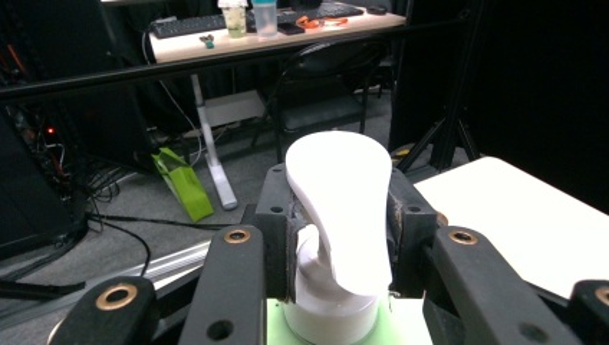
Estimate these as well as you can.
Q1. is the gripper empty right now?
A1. no, it's around a white object

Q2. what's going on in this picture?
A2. a dark gripper is closed around a smooth white object, with a cluttered desk, a black chair and a bright green bag on the floor behind it.

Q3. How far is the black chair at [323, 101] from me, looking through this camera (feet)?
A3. It's 5 feet away.

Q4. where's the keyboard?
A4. it's on the desk in the background, near a couple of cups.

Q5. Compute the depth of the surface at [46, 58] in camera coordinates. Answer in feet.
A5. 4 feet from the camera.

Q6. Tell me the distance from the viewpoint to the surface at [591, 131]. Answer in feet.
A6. About 3 feet.

